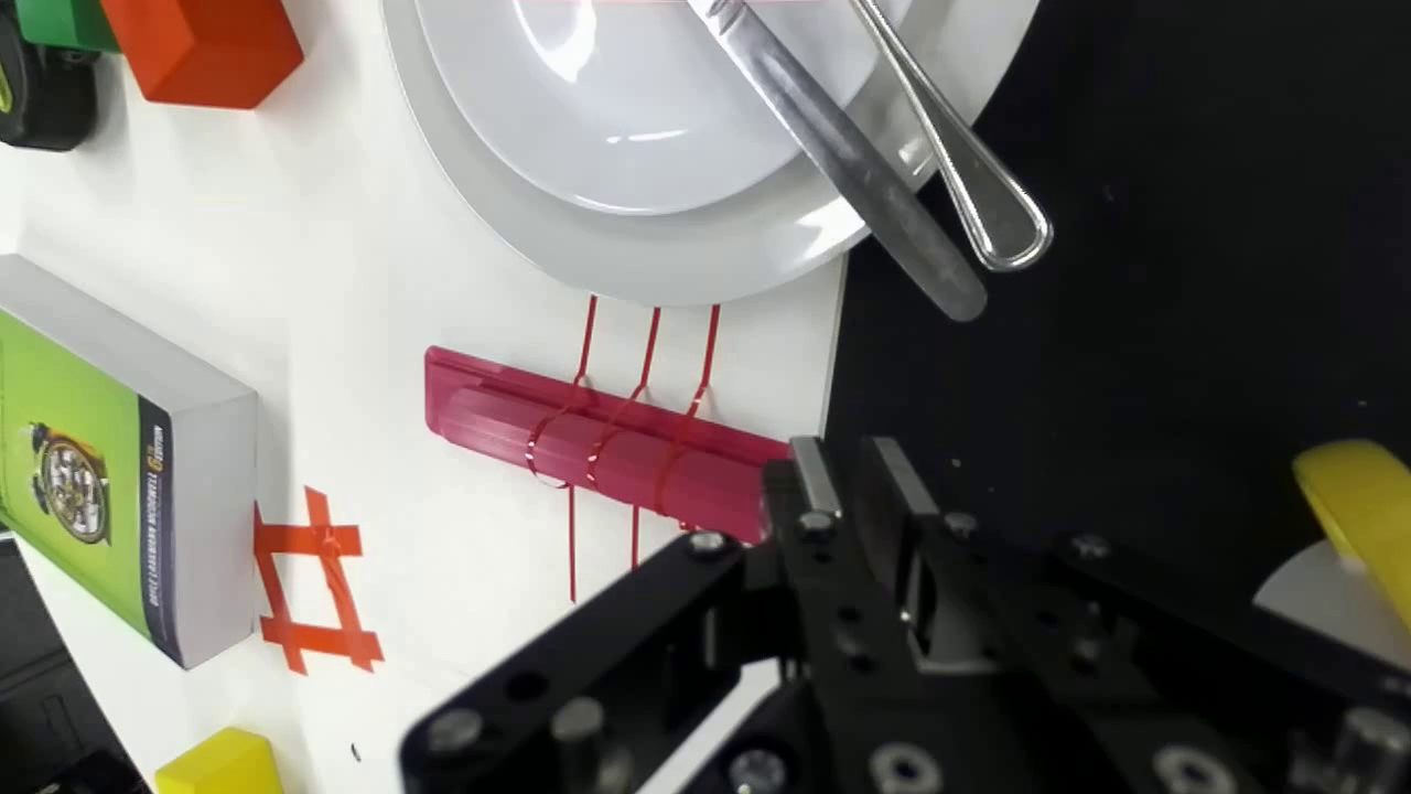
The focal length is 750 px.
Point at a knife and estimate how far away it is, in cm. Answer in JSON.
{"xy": [840, 150], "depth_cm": 21.0}
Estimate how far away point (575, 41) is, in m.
0.263
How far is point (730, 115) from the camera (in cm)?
23.9
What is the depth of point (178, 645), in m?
0.437
